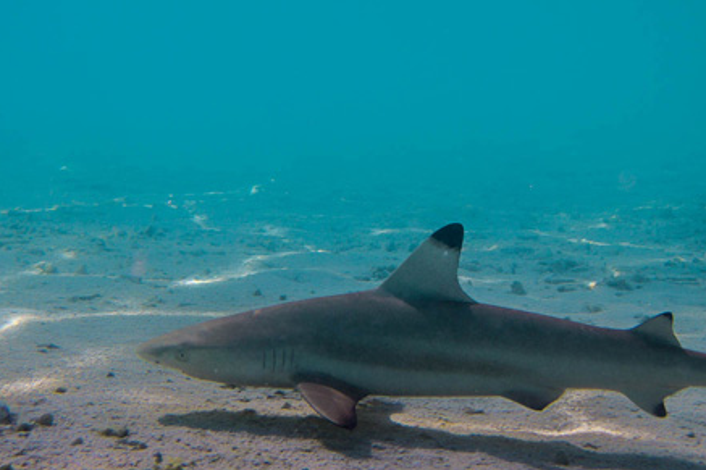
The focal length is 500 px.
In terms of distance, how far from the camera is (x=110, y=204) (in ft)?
68.6

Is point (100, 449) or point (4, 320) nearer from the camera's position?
point (100, 449)

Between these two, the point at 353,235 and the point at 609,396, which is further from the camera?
the point at 353,235

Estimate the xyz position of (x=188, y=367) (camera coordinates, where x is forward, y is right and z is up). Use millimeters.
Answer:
(3591, -1205, -965)

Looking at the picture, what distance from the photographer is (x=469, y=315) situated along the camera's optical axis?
3.61 metres

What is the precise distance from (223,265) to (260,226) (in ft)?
21.7

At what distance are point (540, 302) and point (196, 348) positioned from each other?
20.2ft

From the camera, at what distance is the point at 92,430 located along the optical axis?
9.92 ft

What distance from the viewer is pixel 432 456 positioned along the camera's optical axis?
122 inches

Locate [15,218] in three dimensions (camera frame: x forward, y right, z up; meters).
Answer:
(16.11, -11.36, 0.53)

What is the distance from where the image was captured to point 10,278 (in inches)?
317

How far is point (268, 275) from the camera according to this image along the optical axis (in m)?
9.06

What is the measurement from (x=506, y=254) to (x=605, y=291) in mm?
3918

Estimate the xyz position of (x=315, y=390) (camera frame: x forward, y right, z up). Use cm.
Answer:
(334, -25, -103)

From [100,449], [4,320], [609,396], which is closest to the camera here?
[100,449]

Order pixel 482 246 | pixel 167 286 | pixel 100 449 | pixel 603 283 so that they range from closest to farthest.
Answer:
pixel 100 449
pixel 167 286
pixel 603 283
pixel 482 246

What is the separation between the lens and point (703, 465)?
336 centimetres

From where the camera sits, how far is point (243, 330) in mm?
3652

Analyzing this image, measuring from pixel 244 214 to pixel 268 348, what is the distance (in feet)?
55.7

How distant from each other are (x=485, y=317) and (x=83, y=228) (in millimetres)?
14738

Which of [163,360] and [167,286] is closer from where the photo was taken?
[163,360]

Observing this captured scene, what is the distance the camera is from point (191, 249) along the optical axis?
39.3ft

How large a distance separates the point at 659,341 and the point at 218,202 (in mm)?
21237
